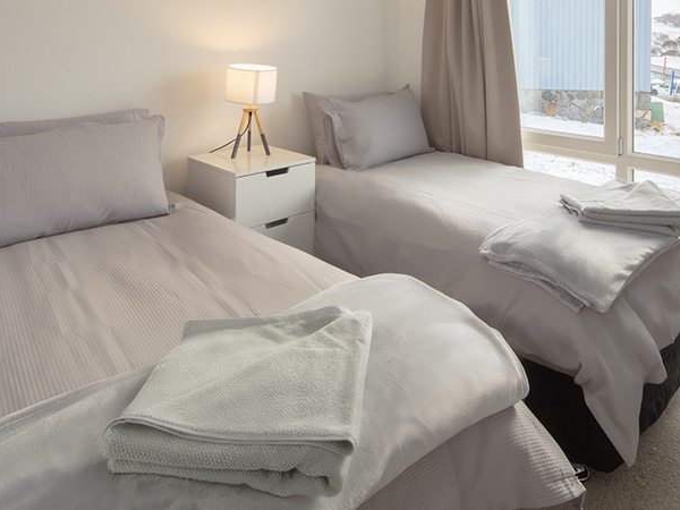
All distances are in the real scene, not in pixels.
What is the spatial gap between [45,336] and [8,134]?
114 centimetres

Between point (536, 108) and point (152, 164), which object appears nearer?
point (152, 164)

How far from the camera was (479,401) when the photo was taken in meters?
1.16

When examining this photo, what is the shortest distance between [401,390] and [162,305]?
2.51 feet

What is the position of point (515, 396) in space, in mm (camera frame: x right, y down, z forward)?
(349, 281, 1226)

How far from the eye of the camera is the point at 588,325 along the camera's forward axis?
5.46 ft

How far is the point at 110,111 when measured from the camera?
2.62m

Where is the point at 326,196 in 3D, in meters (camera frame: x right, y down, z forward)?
(-0.06, -0.26, 2.82)

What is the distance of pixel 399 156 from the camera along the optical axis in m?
3.12

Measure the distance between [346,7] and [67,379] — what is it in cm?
263

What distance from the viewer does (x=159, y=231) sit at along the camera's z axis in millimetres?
2174

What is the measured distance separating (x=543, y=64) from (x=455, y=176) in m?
0.79

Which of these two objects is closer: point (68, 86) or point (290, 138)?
point (68, 86)

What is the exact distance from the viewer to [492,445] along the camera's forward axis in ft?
3.90

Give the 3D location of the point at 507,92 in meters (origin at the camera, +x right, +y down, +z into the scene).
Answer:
(0.81, -0.79, 2.99)

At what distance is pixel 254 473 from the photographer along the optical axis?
0.92m

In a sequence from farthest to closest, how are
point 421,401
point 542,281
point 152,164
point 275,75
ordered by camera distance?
point 275,75, point 152,164, point 542,281, point 421,401

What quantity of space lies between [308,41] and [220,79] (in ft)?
1.80

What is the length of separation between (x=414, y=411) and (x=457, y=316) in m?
0.37

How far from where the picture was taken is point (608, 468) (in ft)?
5.77

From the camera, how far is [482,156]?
3.16 m

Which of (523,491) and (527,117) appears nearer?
(523,491)

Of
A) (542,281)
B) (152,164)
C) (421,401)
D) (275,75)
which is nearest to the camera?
(421,401)
